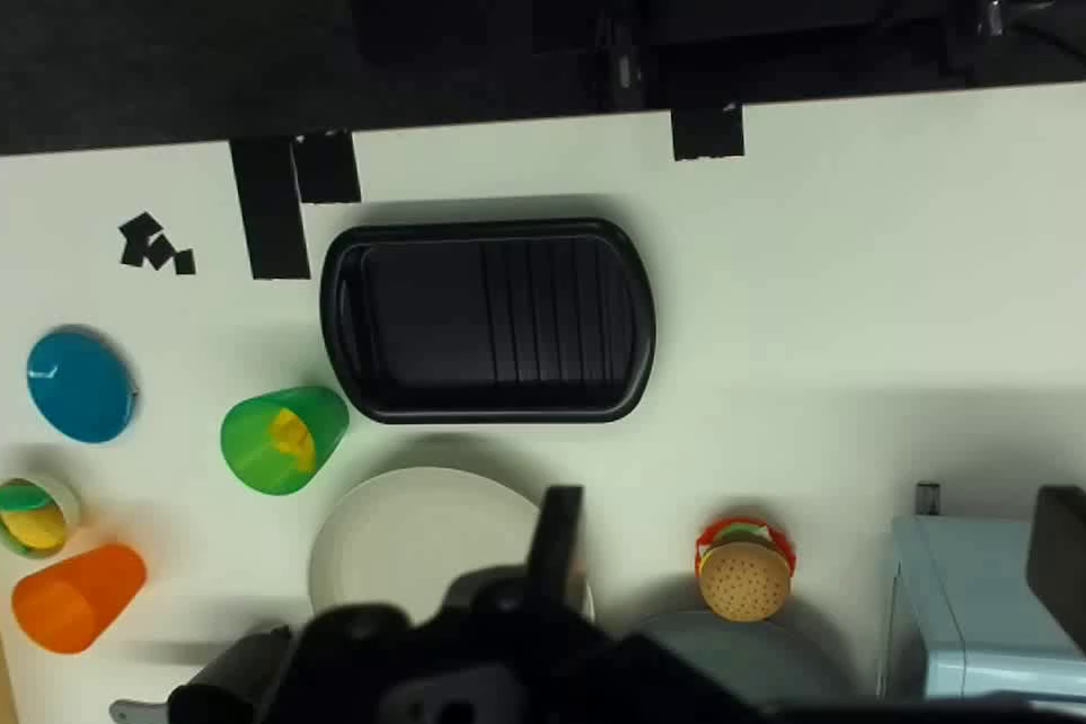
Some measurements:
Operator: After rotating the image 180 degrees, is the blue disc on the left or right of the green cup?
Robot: right
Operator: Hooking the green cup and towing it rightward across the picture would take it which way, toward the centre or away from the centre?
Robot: toward the centre
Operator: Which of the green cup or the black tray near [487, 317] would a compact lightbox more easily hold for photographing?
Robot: the green cup
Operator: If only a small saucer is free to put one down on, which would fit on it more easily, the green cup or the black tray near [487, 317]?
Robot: the green cup
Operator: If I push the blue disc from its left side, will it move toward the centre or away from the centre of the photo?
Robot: toward the centre
